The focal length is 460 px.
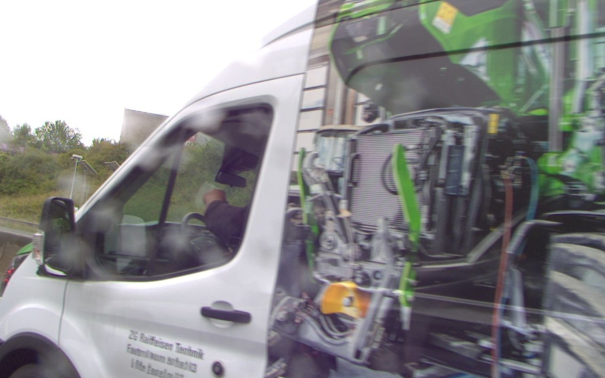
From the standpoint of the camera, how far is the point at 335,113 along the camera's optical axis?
1705 millimetres

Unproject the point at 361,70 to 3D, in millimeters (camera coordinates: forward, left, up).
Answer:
(1693, -204, 399)

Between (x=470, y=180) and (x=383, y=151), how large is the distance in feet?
1.17

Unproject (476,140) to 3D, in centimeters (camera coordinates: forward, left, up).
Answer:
(148, -53, 14)

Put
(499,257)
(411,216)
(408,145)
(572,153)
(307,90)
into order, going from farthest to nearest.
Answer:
(307,90)
(411,216)
(408,145)
(499,257)
(572,153)

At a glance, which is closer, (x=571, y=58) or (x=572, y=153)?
(x=572, y=153)

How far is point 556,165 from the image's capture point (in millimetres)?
1234

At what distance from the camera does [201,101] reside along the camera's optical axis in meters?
1.90

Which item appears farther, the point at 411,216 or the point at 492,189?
the point at 411,216

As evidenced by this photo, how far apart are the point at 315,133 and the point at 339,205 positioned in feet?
0.93

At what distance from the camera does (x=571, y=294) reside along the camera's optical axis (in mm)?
1274

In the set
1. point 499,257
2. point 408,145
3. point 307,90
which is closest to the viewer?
point 499,257

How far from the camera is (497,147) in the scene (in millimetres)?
1461

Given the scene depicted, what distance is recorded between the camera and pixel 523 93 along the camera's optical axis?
1.34m

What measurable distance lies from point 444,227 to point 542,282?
0.99 ft

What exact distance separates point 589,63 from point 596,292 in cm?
60

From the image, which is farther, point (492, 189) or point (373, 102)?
point (373, 102)

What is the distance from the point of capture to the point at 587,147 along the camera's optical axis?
133cm

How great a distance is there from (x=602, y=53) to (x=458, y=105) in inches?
13.2

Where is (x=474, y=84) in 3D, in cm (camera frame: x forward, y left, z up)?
(146, -51, 30)

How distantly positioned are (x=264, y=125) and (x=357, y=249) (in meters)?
0.79

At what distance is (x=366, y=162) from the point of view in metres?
1.45

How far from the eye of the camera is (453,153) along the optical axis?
4.91 ft
